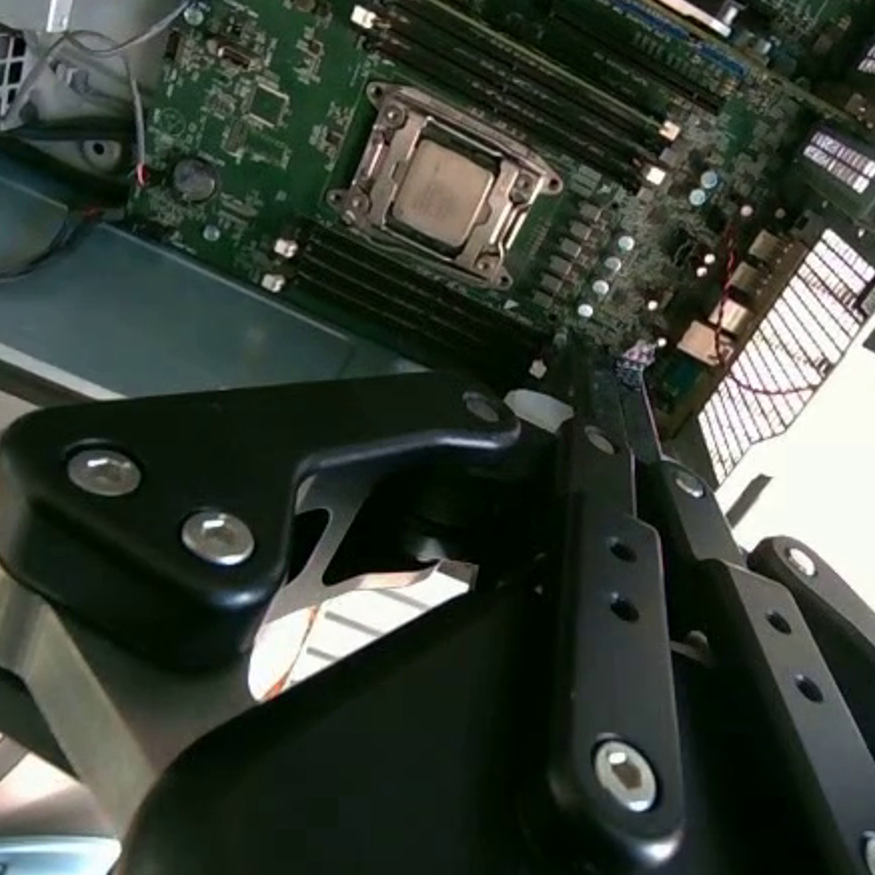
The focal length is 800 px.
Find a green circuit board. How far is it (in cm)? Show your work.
Location: (657, 125)
Edge pixels: (151, 165), (785, 165)
Size in the image = 785 - 151 = 634 px
True size ≈ 31.5 cm
Distance = focal length · true size / size in the image = 800 · 31.5 / 634 = 39.7 cm
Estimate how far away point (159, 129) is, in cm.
38.6
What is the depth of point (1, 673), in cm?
8.2
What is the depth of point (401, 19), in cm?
35.4
